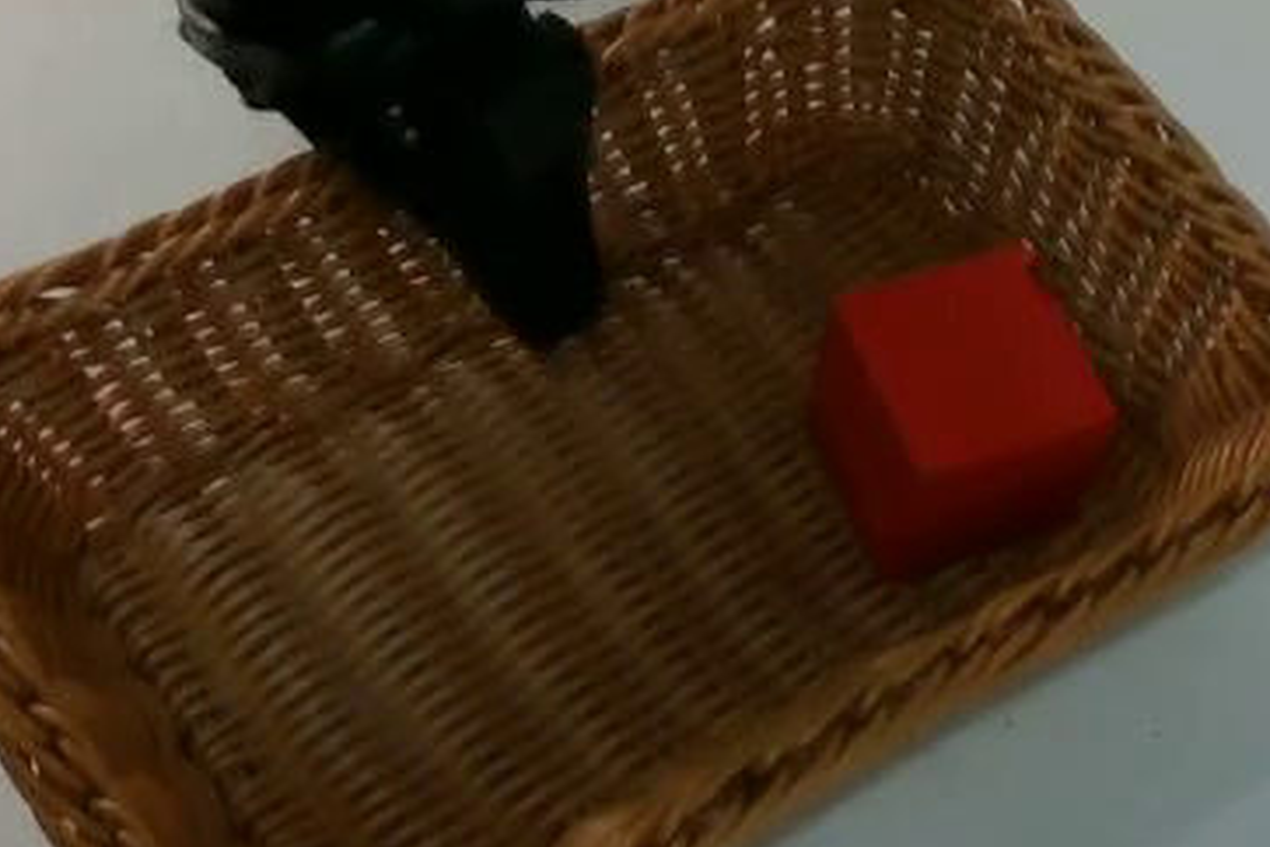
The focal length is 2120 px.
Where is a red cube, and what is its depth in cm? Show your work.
Pixel: (963, 418)
Opposite edges: (915, 275), (1005, 536)
Apparent size = √((1005 − 915)² + (536 − 275)²) = 276 px
Actual size ≈ 6.3 cm
Depth = focal length × actual size / apparent size = 2120 × 6.3 / 276 = 48.4 cm
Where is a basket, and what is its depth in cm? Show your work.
Pixel: (383, 638)
Opposite edges: (14, 782), (1154, 98)
Apparent size = √((1154 − 14)² + (782 − 98)²) = 1329 px
Actual size ≈ 29.8 cm
Depth = focal length × actual size / apparent size = 2120 × 29.8 / 1329 = 47.5 cm
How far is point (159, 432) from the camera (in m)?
0.492
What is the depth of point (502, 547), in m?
0.499
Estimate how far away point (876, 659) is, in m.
0.444
